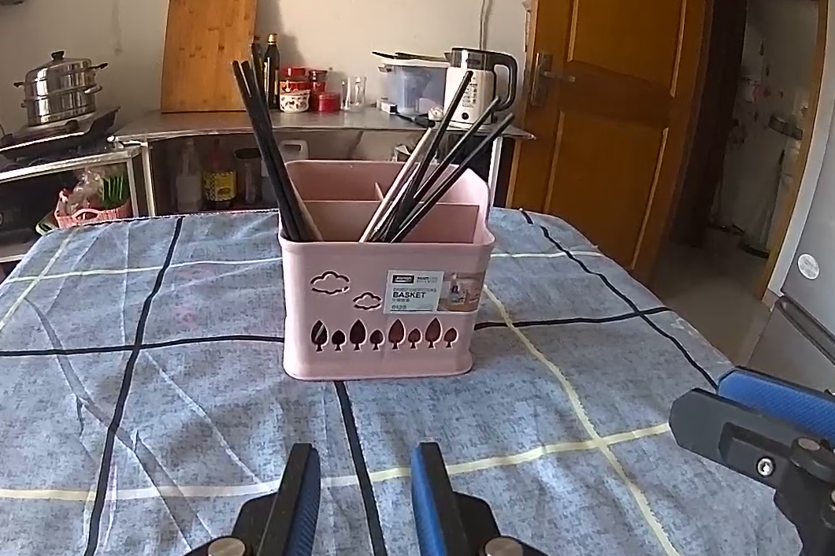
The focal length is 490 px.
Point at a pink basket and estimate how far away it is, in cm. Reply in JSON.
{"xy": [342, 331], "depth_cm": 35.0}
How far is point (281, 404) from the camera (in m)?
0.330
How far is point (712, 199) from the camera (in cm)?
268.2
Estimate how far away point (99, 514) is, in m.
0.240
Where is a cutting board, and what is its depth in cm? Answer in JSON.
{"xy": [210, 25], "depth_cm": 131.4}
